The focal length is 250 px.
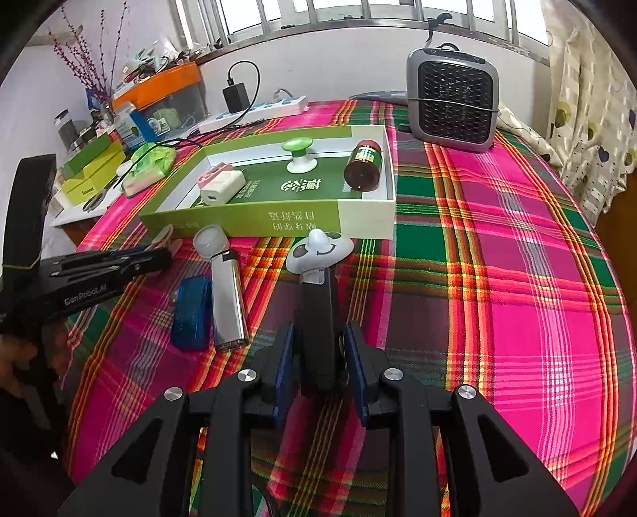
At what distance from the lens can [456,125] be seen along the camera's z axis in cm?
22.2

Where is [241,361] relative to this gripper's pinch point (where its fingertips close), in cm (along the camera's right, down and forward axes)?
(-4.5, 1.8, 0.2)

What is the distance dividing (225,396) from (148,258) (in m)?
0.152

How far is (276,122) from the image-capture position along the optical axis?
0.401 m

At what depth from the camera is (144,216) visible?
0.196 metres

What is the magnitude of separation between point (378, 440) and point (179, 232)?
0.748 ft

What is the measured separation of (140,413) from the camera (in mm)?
110

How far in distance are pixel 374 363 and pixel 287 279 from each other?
93 mm

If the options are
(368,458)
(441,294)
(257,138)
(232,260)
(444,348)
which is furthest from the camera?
(257,138)

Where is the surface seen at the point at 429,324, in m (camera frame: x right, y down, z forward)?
(0.064, 0.033, 0.127)

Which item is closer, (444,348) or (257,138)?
(444,348)

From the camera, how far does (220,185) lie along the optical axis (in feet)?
0.732

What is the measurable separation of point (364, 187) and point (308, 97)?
55.7 centimetres

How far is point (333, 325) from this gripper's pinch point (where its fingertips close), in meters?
0.023

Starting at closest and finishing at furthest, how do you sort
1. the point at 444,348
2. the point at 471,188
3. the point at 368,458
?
the point at 368,458 < the point at 444,348 < the point at 471,188

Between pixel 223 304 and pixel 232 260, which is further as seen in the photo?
pixel 232 260

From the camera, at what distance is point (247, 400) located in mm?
68

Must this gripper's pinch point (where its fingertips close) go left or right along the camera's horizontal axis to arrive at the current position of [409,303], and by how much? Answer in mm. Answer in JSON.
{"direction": "right", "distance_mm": 54}

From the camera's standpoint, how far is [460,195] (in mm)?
192

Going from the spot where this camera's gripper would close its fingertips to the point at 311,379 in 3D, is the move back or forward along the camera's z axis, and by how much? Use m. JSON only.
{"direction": "back", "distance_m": 0.030}

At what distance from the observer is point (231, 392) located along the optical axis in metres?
0.068

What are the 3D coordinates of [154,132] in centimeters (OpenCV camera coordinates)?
(-49.6, -41.1, 54.1)

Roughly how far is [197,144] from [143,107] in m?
0.324

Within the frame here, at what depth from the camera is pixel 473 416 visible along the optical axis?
0.168 ft

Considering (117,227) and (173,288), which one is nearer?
(173,288)

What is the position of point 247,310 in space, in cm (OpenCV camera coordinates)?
(-4.5, 2.8, 15.3)

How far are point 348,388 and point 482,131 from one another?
1.007 ft
